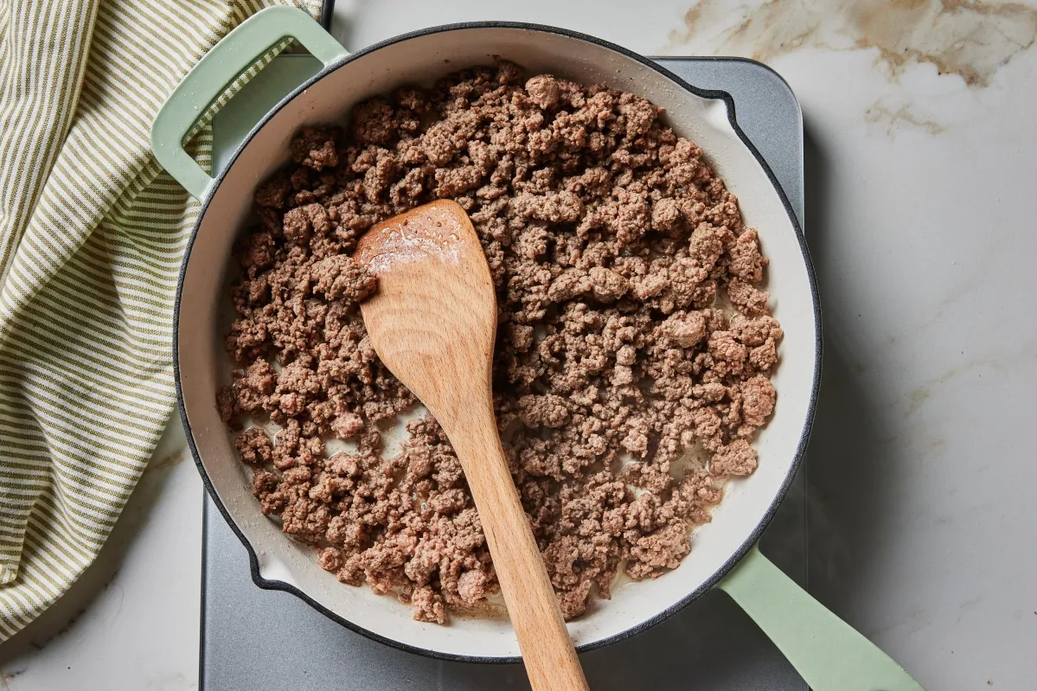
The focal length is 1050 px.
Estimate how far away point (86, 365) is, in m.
0.498
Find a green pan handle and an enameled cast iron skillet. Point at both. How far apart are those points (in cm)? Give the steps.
Green pan handle: at (222, 77), depth ≈ 45.9 cm
Enameled cast iron skillet: at (758, 209), depth ≈ 47.6 cm
Offset across the image ≈ 24.4 cm
Depth offset = 47.6 - 45.9 = 1.7 cm
Total distance = √(offset across the image² + depth offset²) = √(24.4² + 1.7²) = 24.5 cm
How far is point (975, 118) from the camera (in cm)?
51.7
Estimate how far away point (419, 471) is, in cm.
47.8
